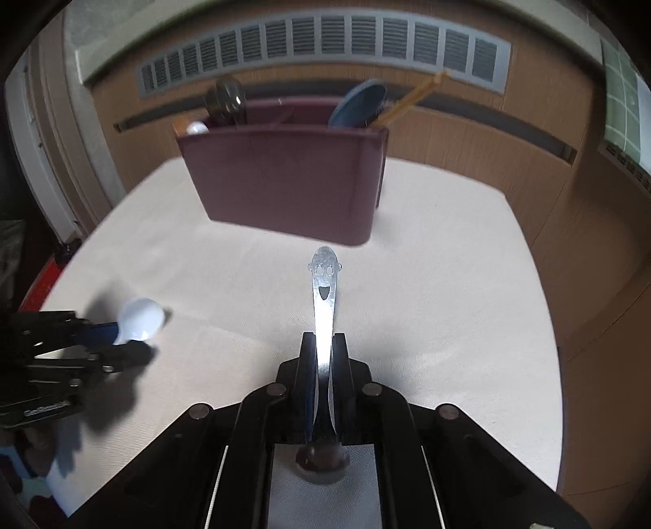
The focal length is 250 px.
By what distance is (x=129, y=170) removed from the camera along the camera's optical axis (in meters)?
0.440

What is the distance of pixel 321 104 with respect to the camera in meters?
0.188

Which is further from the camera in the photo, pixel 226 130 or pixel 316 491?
pixel 226 130

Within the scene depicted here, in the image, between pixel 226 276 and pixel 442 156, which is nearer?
pixel 226 276

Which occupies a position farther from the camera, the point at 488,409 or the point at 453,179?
the point at 453,179

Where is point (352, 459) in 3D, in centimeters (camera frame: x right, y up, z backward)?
(1.6, -10.4, -11.3)

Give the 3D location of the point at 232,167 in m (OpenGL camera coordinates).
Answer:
(-0.075, 0.089, -0.182)

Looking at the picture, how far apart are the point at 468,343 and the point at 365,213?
0.126 metres

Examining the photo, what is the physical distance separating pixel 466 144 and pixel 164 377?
0.414 metres

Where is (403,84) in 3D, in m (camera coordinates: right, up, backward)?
(0.099, 0.238, -0.232)

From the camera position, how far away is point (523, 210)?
0.296m

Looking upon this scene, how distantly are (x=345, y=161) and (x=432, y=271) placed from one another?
4.49 inches

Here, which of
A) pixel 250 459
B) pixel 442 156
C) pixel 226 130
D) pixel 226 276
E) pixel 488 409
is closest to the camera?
pixel 250 459

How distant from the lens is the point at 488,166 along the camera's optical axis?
273 millimetres

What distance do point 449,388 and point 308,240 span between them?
0.546 feet

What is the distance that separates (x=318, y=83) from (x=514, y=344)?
361 mm

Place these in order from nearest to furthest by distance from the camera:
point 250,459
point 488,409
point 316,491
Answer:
point 250,459
point 316,491
point 488,409

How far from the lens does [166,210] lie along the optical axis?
27.2 cm

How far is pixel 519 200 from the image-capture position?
0.286 m

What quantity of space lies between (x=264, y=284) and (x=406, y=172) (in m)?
0.235

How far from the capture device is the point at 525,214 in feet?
0.978

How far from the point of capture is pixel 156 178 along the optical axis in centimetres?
34.5

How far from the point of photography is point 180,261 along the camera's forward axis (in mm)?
213
